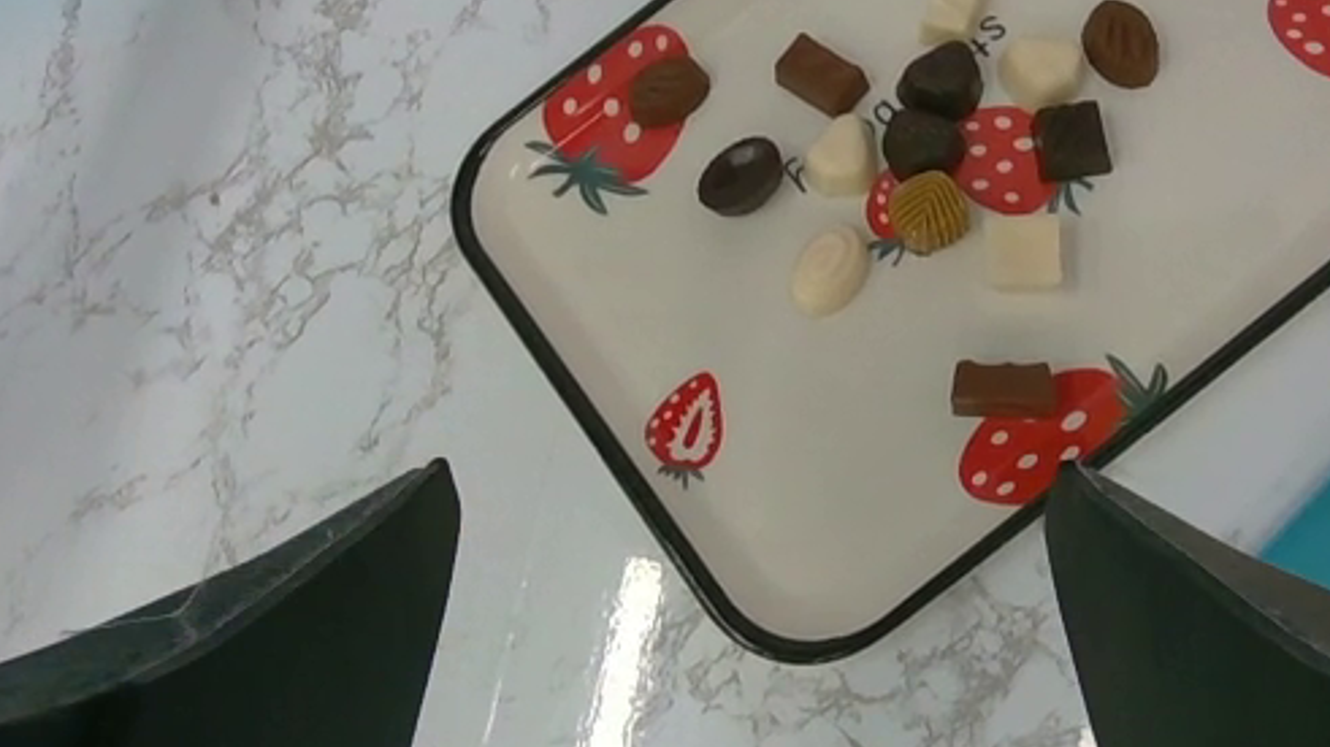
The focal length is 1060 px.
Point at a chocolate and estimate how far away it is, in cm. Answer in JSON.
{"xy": [822, 77], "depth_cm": 42.6}
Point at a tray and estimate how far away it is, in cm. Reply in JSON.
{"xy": [827, 502], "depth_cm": 39.0}
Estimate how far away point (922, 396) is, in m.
0.394
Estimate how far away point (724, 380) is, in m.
0.412
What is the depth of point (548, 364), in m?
0.413
